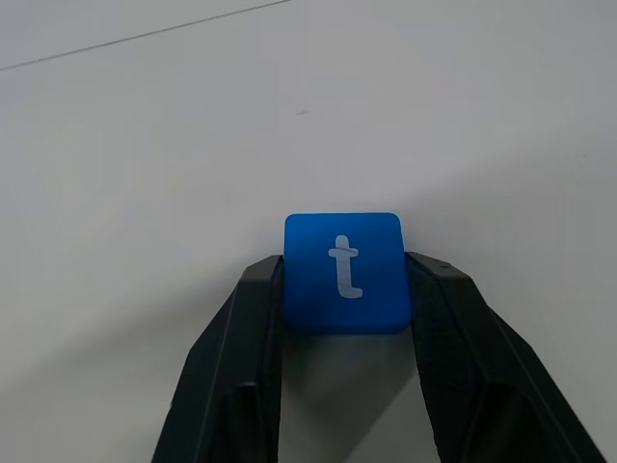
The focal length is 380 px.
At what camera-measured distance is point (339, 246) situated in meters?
0.096

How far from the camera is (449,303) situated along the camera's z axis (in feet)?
0.230

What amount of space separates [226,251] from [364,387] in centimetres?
5.6

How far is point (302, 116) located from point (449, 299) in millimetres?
100

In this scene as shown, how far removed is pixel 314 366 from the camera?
0.101 meters

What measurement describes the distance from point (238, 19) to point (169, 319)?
147mm

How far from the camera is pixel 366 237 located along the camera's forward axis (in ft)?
0.318

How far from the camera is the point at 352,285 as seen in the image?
0.301 ft

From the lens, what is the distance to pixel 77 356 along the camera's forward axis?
0.330 feet

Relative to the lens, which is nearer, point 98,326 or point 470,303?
point 470,303

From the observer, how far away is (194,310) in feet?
0.354

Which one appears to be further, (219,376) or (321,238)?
(321,238)

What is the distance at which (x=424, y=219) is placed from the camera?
12.2 centimetres

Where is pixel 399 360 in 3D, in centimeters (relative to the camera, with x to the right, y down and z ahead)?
(2.6, 3.4, 10.2)

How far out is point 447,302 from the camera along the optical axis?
0.070 meters

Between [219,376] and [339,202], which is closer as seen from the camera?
[219,376]

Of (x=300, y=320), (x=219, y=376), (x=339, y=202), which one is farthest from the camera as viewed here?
(x=339, y=202)

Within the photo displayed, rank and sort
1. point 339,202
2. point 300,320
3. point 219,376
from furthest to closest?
point 339,202
point 300,320
point 219,376

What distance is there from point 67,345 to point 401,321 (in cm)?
8.8

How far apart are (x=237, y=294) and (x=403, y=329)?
0.041 meters

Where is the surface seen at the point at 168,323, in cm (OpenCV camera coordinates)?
(-3.8, 2.6, 10.6)

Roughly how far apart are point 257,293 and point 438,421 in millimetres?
43

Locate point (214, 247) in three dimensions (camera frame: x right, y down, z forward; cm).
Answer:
(-2.8, 0.5, 11.8)
